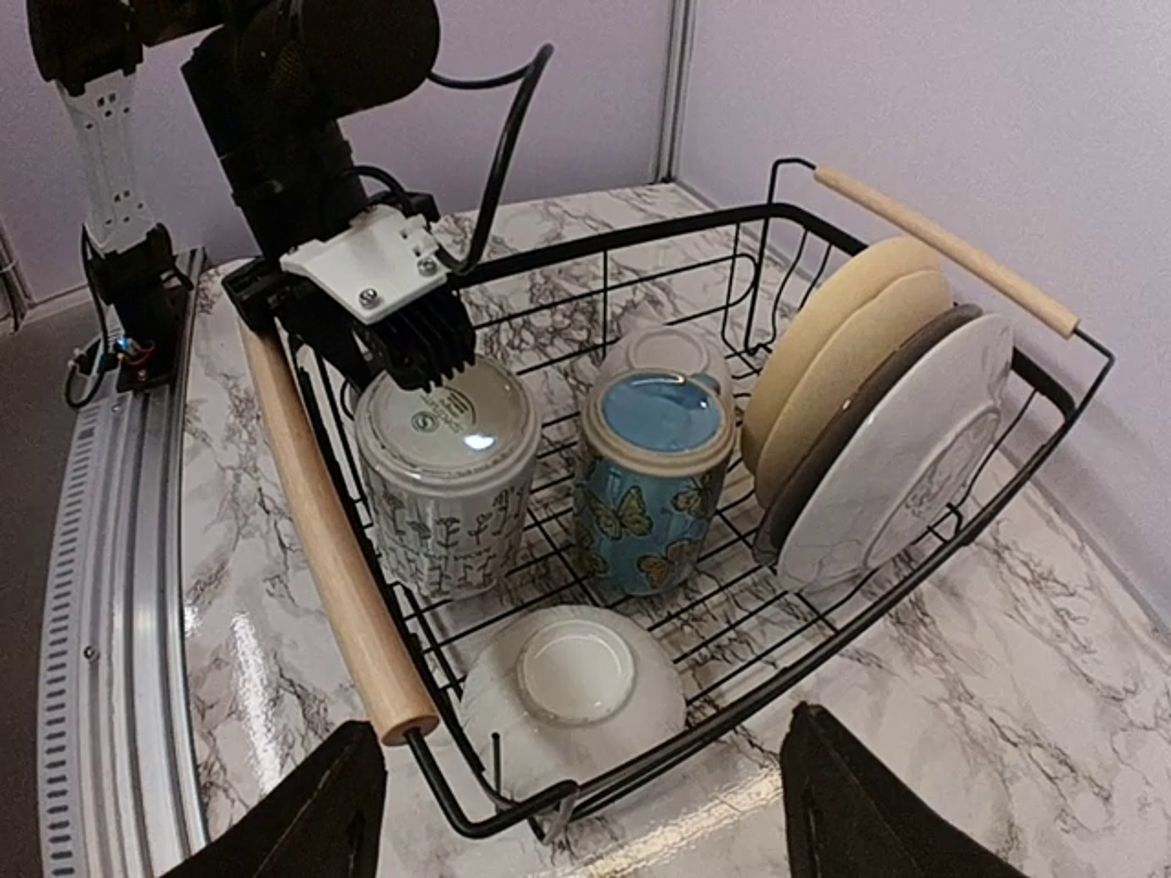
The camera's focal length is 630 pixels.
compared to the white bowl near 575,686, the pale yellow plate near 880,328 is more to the right in this shot.
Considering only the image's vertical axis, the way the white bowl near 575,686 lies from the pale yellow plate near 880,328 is down.
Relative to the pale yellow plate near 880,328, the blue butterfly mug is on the left in the image.
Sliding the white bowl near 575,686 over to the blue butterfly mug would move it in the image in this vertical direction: up.
